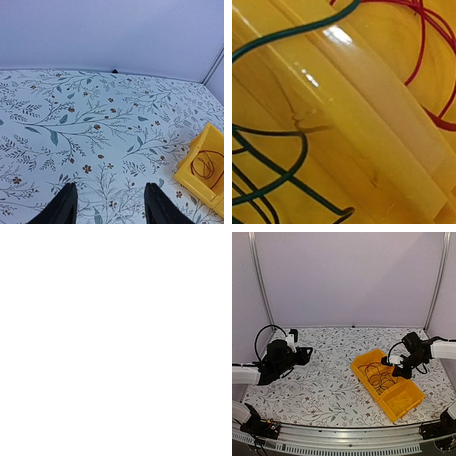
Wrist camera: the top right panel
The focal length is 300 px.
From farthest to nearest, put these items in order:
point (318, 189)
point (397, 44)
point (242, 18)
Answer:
point (397, 44), point (318, 189), point (242, 18)

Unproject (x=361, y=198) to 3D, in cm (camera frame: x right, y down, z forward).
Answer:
(0.8, 3.8, 12.9)

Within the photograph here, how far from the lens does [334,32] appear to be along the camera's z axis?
0.242 feet

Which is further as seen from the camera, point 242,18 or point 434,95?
point 434,95

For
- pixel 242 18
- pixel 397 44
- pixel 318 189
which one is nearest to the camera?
pixel 242 18

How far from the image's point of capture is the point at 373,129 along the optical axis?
74mm

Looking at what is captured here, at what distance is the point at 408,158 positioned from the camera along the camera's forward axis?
76 millimetres

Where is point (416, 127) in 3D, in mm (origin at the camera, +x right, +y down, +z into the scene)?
(19, 4, 78)

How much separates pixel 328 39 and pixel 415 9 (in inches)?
4.59

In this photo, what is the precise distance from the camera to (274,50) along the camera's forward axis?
0.225 ft

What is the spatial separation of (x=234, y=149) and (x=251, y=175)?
1.5cm

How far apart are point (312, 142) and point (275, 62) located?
0.197ft

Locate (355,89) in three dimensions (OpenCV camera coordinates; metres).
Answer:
(0.003, -0.005, 0.073)

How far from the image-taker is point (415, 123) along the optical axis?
78 millimetres

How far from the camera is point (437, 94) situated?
0.168m

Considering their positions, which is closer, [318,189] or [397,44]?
[318,189]

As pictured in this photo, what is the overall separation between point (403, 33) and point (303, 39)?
10.9 centimetres

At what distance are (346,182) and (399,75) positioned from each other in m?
0.069

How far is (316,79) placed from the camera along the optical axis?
0.071m

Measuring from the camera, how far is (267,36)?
0.222 feet

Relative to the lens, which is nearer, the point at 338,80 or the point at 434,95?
the point at 338,80

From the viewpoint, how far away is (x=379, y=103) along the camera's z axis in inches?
2.95
